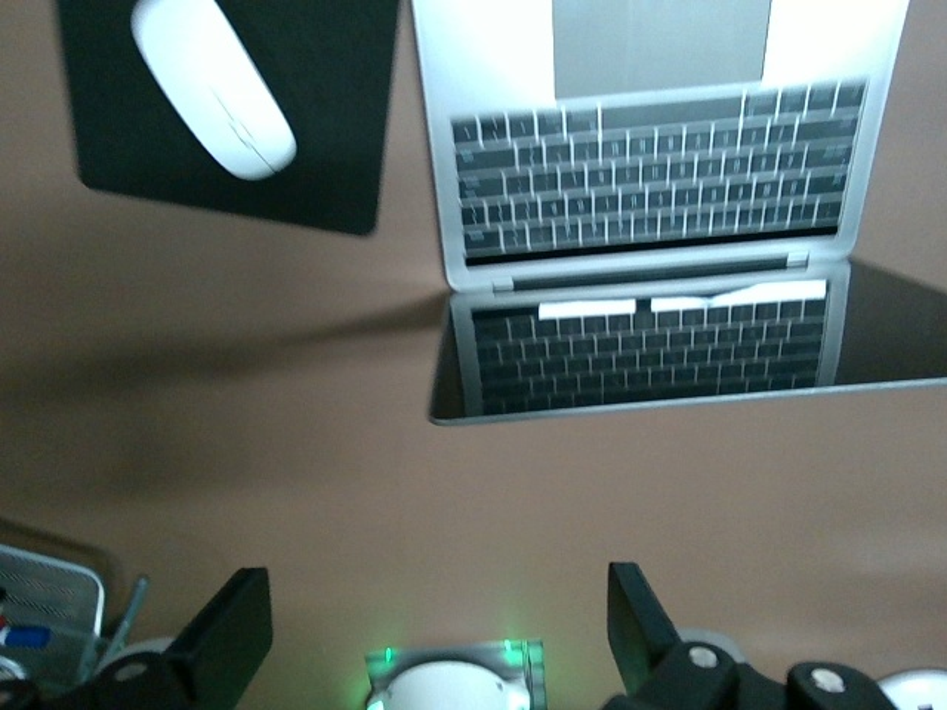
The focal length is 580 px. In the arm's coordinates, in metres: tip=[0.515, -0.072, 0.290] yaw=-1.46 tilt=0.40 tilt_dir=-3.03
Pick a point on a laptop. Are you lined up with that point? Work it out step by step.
Laptop: pixel (637, 151)
Going straight down, the gripper lands at: (461, 262)
Offset right in the image ≈ 0.121 m
Offset up in the image ≈ 0.075 m
Image right, in the arm's axes = (cos(yaw), sin(yaw)) = (cos(-1.46), sin(-1.46)) = (0.111, -0.994)
Image up, in the arm's axes = (-sin(yaw), cos(yaw)) = (0.994, 0.111)
Move = offset right × image right + offset up × image up = 0.121 × (0.111, -0.994) + 0.075 × (0.994, 0.111) = (0.088, -0.112) m
Goal = tip + move = (0.515, -0.072) + (0.088, -0.112) = (0.603, -0.184) m
Distance to move = √(0.088² + (-0.112)²) = 0.142 m
Lined up (within 0.02 m)? 0.142 ≥ 0.02, so no
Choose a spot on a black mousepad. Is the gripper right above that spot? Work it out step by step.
Black mousepad: pixel (323, 52)
Going straight down, the gripper lands at: (461, 262)
Offset right in the image ≈ -0.083 m
Offset up in the image ≈ 0.139 m
Image right, in the arm's axes = (cos(yaw), sin(yaw)) = (cos(-1.46), sin(-1.46)) = (0.111, -0.994)
Image up, in the arm's axes = (-sin(yaw), cos(yaw)) = (0.994, 0.111)
Move = offset right × image right + offset up × image up = -0.083 × (0.111, -0.994) + 0.139 × (0.994, 0.111) = (0.129, 0.098) m
Goal = tip + move = (0.515, -0.072) + (0.129, 0.098) = (0.644, 0.026) m
Distance to move = √(0.129² + 0.098²) = 0.162 m
Lined up (within 0.02 m)? 0.162 ≥ 0.02, so no
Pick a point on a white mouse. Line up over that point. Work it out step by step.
White mouse: pixel (204, 73)
Going straight down, the gripper lands at: (461, 262)
Offset right in the image ≈ -0.152 m
Offset up in the image ≈ 0.130 m
Image right, in the arm's axes = (cos(yaw), sin(yaw)) = (cos(-1.46), sin(-1.46)) = (0.111, -0.994)
Image up, in the arm's axes = (-sin(yaw), cos(yaw)) = (0.994, 0.111)
Move = offset right × image right + offset up × image up = -0.152 × (0.111, -0.994) + 0.130 × (0.994, 0.111) = (0.112, 0.166) m
Goal = tip + move = (0.515, -0.072) + (0.112, 0.166) = (0.627, 0.094) m
Distance to move = √(0.112² + 0.166²) = 0.200 m
Lined up before moving (within 0.02 m)? 0.200 ≥ 0.02, so no
